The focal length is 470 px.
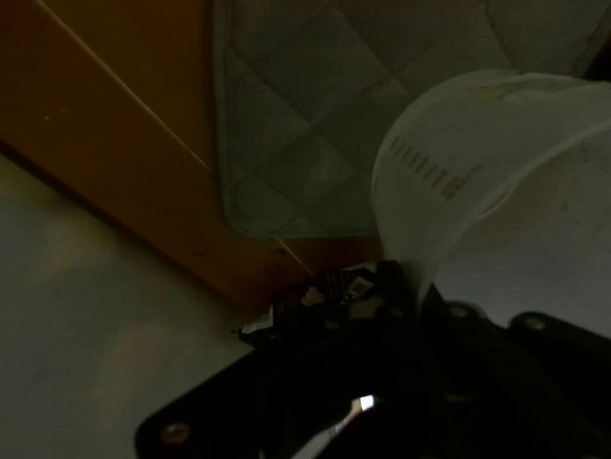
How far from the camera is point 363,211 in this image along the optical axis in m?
0.341

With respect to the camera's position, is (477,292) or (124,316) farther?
(124,316)

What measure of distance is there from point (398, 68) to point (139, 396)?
27.9cm

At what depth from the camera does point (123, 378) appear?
0.331 metres

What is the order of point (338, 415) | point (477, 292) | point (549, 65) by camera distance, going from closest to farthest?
point (338, 415) < point (477, 292) < point (549, 65)

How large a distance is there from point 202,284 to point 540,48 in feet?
1.067

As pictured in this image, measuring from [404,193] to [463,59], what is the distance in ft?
0.407

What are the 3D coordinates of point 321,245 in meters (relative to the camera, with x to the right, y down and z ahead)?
(0.013, 0.013, 0.379)

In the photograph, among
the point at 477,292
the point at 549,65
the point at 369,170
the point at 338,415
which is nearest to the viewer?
the point at 338,415

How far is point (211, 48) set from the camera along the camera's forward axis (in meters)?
0.227

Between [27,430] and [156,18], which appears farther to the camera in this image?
[27,430]

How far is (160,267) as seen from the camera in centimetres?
39.1

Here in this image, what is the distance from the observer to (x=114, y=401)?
0.319 meters

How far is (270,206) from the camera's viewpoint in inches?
12.75

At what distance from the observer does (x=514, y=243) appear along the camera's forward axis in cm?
21.1

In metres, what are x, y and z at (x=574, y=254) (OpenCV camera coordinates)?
(0.117, 0.011, 0.200)

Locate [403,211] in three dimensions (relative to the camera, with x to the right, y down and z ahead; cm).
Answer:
(3.4, -0.6, 15.9)

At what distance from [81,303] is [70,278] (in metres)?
0.018

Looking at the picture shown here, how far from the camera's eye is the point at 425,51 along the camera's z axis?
0.786 ft

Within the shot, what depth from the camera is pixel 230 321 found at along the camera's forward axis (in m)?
0.453

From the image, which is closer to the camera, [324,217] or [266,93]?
[266,93]

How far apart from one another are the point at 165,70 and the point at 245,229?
0.435 feet

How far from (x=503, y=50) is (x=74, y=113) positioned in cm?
22.7
